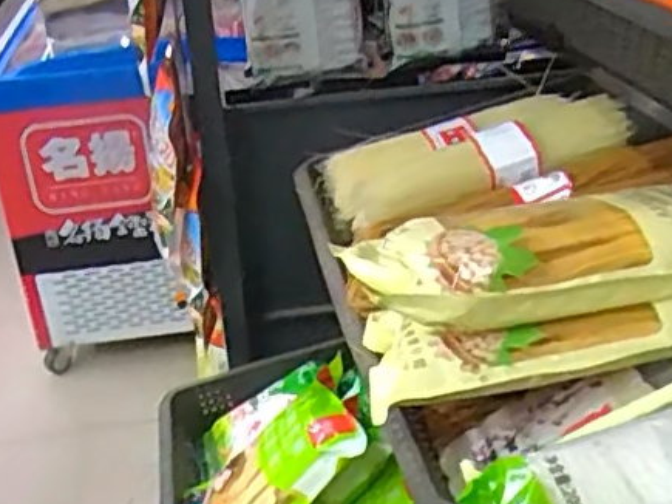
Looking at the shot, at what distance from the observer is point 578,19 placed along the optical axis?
72.8 centimetres

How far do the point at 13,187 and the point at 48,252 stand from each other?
0.579ft

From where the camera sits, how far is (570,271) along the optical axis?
0.584m

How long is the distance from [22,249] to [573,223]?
1768 mm

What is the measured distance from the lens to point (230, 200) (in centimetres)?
108.0

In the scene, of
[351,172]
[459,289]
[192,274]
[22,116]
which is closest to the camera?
[459,289]

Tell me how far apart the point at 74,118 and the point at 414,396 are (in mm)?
1635

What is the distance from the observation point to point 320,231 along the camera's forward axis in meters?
0.885

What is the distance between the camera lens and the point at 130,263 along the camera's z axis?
2139mm

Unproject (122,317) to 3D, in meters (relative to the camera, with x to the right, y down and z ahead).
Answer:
(-0.551, 0.170, 2.257)

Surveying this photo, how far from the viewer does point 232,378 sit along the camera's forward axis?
1091 millimetres

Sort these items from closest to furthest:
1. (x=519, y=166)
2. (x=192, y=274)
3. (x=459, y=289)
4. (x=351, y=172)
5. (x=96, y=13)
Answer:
1. (x=459, y=289)
2. (x=519, y=166)
3. (x=351, y=172)
4. (x=192, y=274)
5. (x=96, y=13)

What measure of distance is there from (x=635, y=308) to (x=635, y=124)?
0.984 feet

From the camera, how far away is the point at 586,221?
0.628m

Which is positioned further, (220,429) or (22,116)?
(22,116)

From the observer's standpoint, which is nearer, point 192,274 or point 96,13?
point 192,274

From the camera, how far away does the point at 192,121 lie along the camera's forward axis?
1.065m

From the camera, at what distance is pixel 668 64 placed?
595mm

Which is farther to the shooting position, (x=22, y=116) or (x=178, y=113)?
(x=22, y=116)

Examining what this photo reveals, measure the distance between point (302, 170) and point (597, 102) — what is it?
1.061ft

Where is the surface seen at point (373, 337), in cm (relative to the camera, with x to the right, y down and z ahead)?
(2.9, 6.8, 69.8)

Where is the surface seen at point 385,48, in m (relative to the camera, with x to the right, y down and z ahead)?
(0.062, -0.255, 1.112)

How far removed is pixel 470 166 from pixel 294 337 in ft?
1.216
